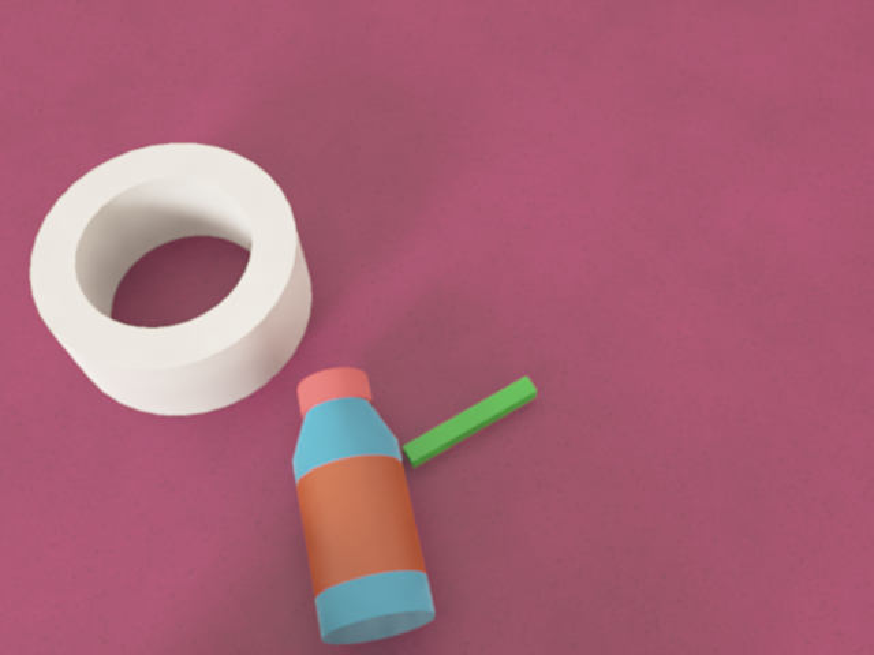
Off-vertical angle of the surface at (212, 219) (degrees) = 0
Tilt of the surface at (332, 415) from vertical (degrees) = 66
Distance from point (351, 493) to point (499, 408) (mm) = 84
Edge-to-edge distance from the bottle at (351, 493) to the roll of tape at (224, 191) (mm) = 23
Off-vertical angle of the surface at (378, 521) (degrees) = 68
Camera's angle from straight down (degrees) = 27
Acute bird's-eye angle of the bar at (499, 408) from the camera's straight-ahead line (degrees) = 62
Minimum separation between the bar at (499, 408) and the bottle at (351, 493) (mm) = 6
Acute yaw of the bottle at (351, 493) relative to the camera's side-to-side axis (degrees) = 77
